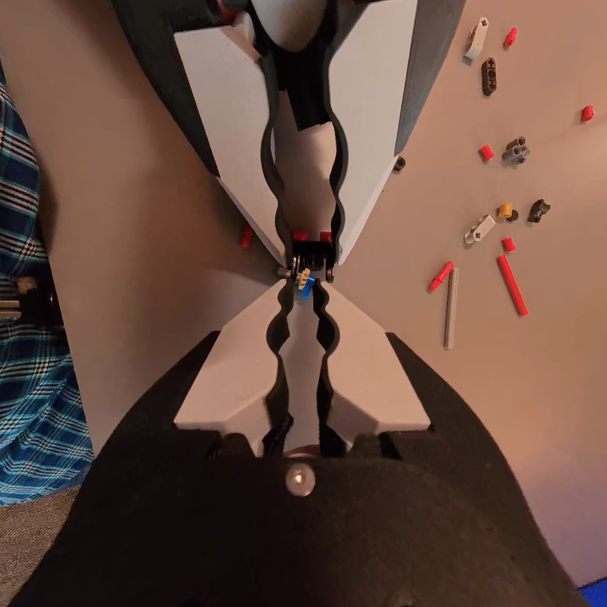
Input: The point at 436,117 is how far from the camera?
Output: The camera is 165 mm from the point at 436,117.
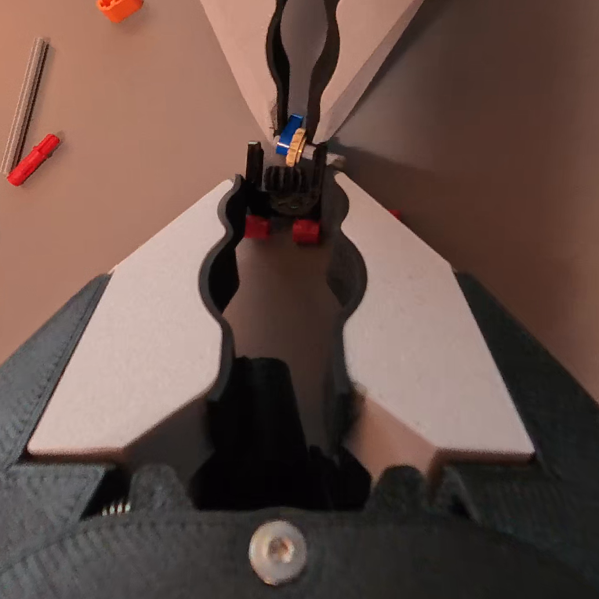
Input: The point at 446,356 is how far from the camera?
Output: The camera is 79 mm from the point at 446,356.
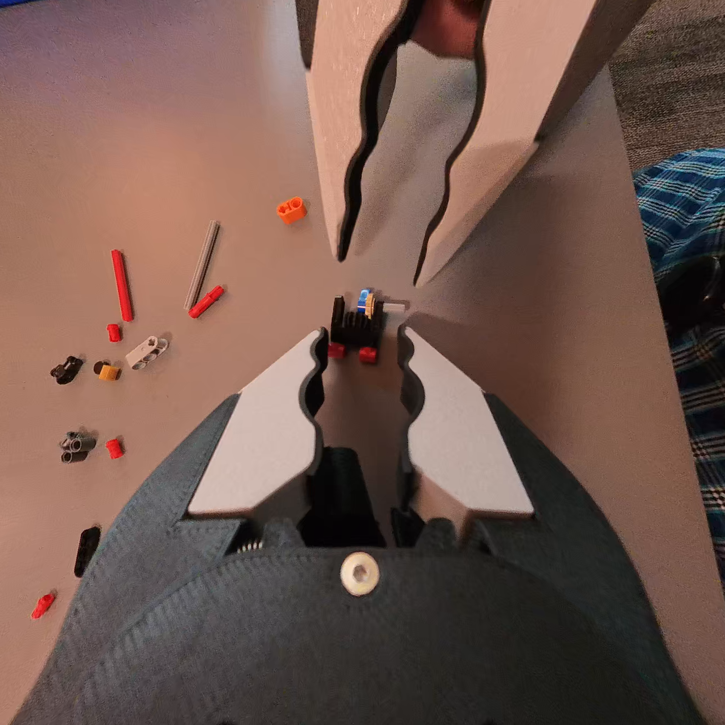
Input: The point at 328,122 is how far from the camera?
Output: The camera is 105 mm from the point at 328,122.
